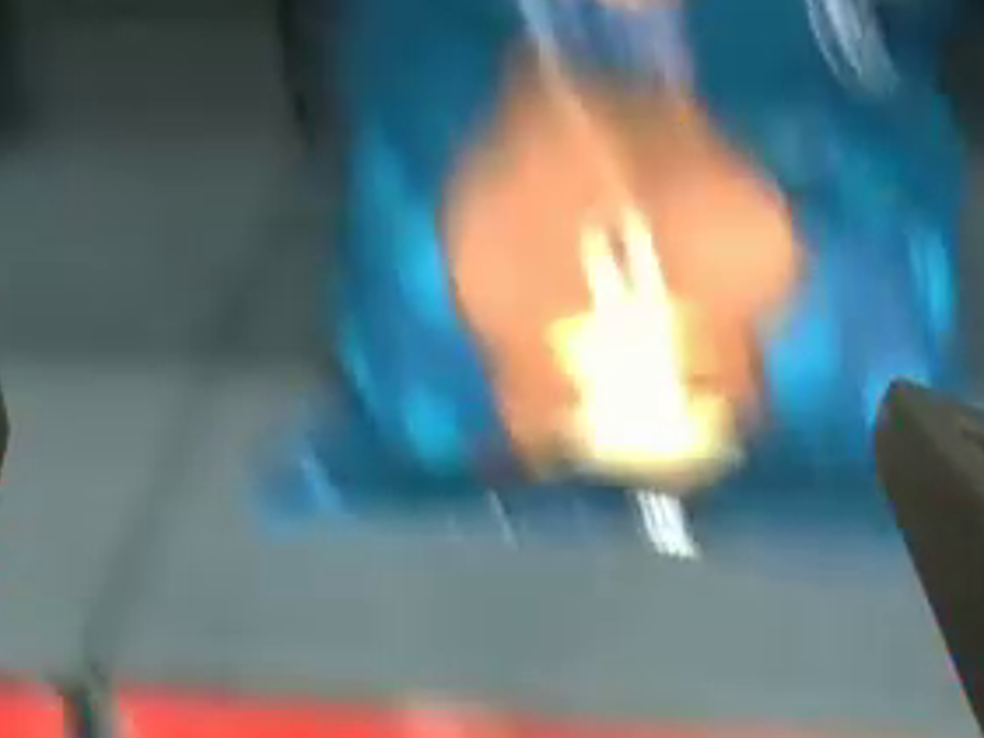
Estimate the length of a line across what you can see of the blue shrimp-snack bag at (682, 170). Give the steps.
Actual size ≈ 15.2 cm
Opposite edges: (347, 147), (958, 190)
Apparent size = sqrt((958 - 347)^2 + (190 - 147)^2) = 613 px
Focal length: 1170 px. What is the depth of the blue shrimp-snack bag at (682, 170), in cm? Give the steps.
Distance = focal length * actual size / apparent size = 1170 * 15.2 / 613 = 29.0 cm
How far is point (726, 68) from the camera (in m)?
0.272
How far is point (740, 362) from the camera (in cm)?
27.9
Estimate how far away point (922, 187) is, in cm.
28.5
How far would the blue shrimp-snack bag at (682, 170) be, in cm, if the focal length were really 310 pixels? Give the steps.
Distance = focal length * actual size / apparent size = 310 * 15.2 / 613 = 7.7 cm
